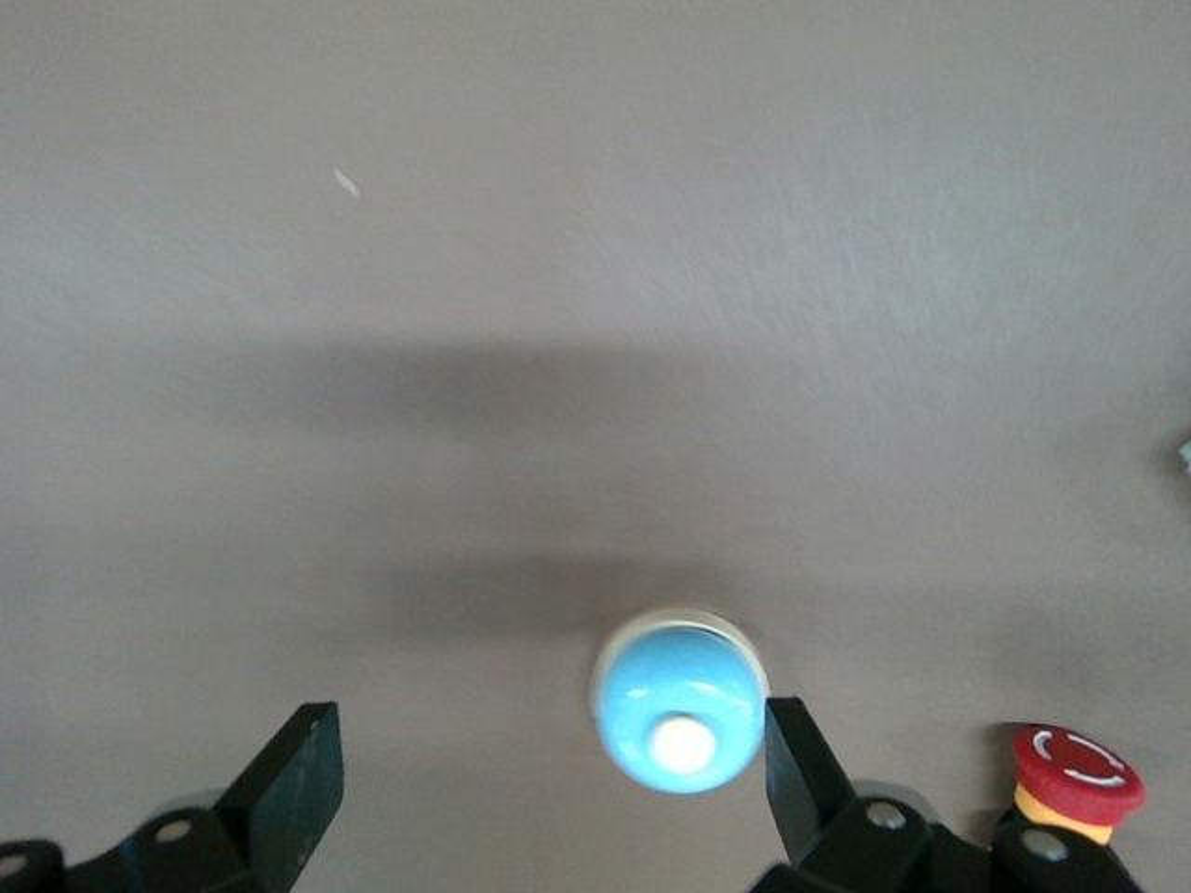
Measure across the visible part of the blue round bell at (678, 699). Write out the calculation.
True size: about 6.3 cm
Edges: (667, 792), (690, 609)
Size in the image = sqrt((690 - 667)^2 + (792 - 609)^2) = 184 px
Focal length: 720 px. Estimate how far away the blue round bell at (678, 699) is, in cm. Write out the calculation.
Depth = focal length * true size / size in the image = 720 * 6.3 / 184 = 24.7 cm
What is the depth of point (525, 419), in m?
0.266
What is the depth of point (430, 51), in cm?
24.9
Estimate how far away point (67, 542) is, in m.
0.294
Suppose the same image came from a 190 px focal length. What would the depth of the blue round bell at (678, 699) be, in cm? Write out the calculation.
Depth = focal length * true size / size in the image = 190 * 6.3 / 184 = 6.5 cm
